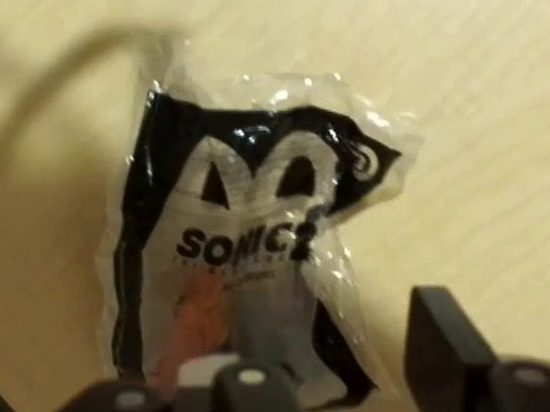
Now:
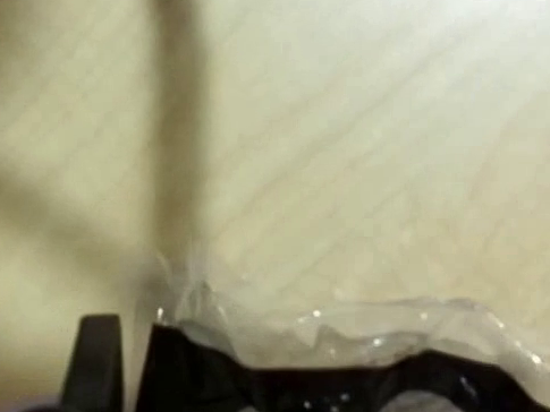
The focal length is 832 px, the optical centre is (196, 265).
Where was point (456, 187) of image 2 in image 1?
[341, 12]
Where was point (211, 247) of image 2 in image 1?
[182, 45]
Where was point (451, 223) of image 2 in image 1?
[336, 36]
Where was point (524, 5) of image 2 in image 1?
out of view
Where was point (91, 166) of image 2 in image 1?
out of view
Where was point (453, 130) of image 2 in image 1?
out of view
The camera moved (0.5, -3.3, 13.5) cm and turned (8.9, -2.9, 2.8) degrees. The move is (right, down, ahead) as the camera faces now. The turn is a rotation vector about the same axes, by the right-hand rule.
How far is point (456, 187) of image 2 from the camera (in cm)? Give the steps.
Match in image 1: (341, 12)
Lens distortion: small
Without the rotation = (341, 12) rotated by (-8.9, 2.9, -2.8) degrees = (370, 139)
Parallax in x = 370 − 456 = -86 px
Pixels from centre = 370 − 196 = 174 px
Depth = (focal length × move right − pixels from centre × move ahead) / parallax = (832 × 0.5 − 174 × 13.5) / (-86) = (416 − 2349) / (-86) = -1933 / (-86) = 22.5 cm
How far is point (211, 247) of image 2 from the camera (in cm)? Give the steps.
Match in image 1: (182, 45)
Lens distortion: small
Without the rotation = (182, 45) rotated by (-8.9, 2.9, -2.8) degrees = (217, 179)
Parallax in y = 179 − 247 = -68 px
Pixels from centre = 179 − 265 = -86 px
Depth = (focal length × move down − pixels from centre × move ahead) / parallax = (832 × (-3.3) − (-86) × 13.5) / (-68) = (-2745.6 − (-1161)) / (-68) = -1584.6 / (-68) = 23.3 cm
